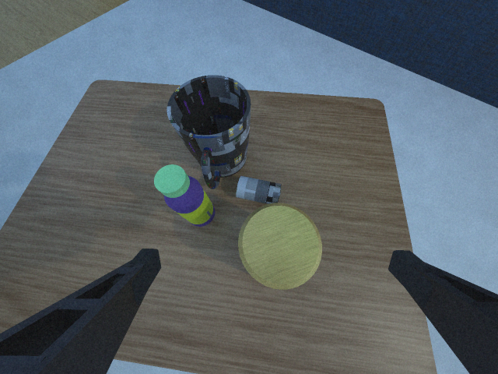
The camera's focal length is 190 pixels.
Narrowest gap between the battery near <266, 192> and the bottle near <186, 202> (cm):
3.6 centimeters
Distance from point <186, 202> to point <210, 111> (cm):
15.8 centimeters
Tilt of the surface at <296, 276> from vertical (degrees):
89 degrees
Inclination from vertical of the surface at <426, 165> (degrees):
90 degrees
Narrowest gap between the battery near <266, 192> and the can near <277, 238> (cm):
2.7 centimeters
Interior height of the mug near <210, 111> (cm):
10.9 centimeters
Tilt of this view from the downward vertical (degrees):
23 degrees
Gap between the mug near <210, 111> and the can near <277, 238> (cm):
6.9 centimeters
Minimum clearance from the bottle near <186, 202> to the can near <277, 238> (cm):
5.9 centimeters
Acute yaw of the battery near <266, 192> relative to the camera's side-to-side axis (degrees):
13 degrees
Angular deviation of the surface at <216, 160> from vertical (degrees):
5 degrees
